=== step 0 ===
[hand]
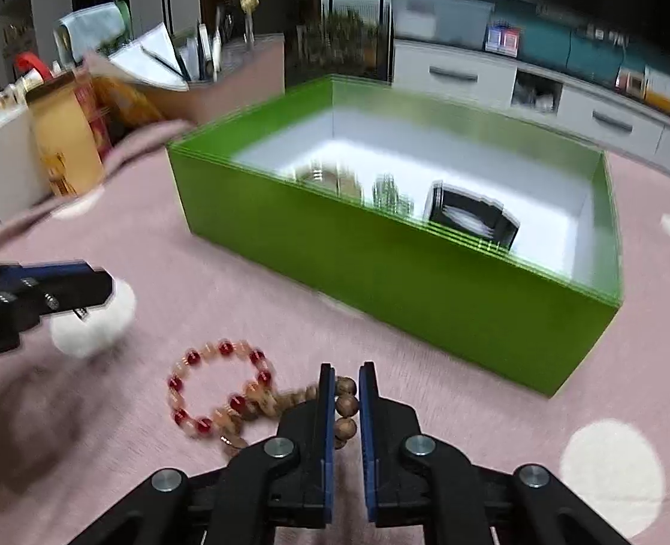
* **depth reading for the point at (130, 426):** 0.157 m
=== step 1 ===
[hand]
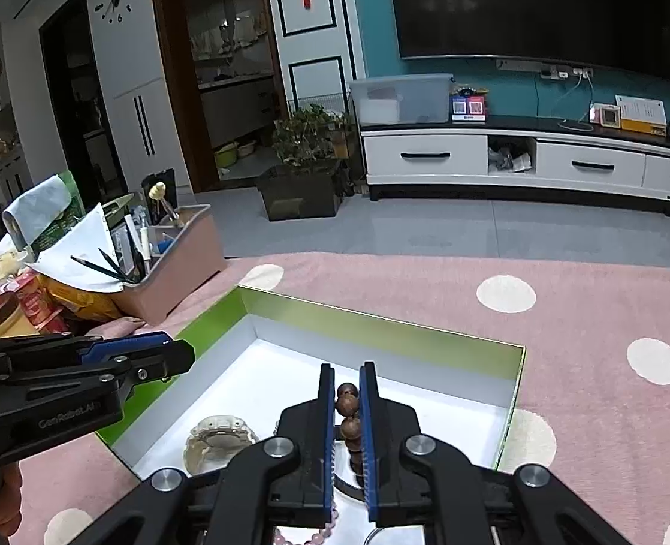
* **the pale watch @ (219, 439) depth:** 0.264 m
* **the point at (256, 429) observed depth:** 0.297 m
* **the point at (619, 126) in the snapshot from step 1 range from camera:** 1.397 m
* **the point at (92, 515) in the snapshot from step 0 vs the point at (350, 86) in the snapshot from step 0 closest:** the point at (92, 515) in the snapshot from step 0
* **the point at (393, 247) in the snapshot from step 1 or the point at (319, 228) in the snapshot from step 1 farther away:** the point at (319, 228) in the snapshot from step 1
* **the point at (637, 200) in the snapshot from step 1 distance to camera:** 1.390 m
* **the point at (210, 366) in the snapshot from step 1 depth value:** 0.346 m
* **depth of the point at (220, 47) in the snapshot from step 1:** 3.490 m
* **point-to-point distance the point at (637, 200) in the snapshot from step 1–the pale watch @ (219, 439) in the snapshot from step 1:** 2.047 m
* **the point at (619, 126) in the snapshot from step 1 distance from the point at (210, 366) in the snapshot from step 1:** 2.113 m
